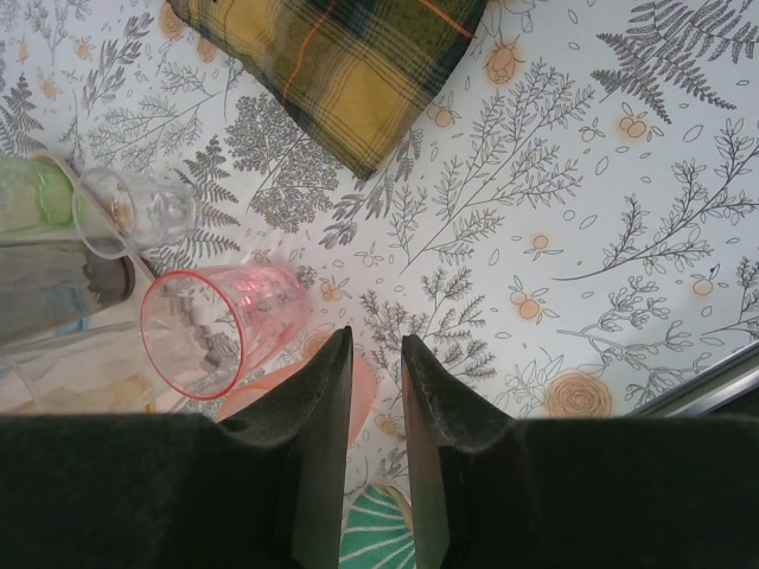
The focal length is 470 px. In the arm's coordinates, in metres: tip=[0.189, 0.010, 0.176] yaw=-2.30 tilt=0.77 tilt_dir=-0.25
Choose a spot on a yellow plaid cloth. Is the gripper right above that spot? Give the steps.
Yellow plaid cloth: pixel (354, 68)
Going straight down, the gripper lands at: (486, 264)
Gap right in the picture ≈ -0.079 m
Gap up in the picture ≈ 0.118 m
Picture right, in the arm's axes = (cos(yaw), sin(yaw)) = (cos(-2.30), sin(-2.30)) = (-0.666, -0.746)
Picture up, in the arm's axes = (-sin(yaw), cos(yaw)) = (0.746, -0.666)
Move = gap right * picture right + gap up * picture up = -0.079 * (-0.666, -0.746) + 0.118 * (0.746, -0.666) = (0.141, -0.020) m
Target = tip + move = (0.189, 0.010) + (0.141, -0.020) = (0.330, -0.010) m
Length of the move = sqrt(0.141^2 + (-0.020)^2) = 0.142 m
Lined up (within 0.02 m)? 0.142 >= 0.02, so no
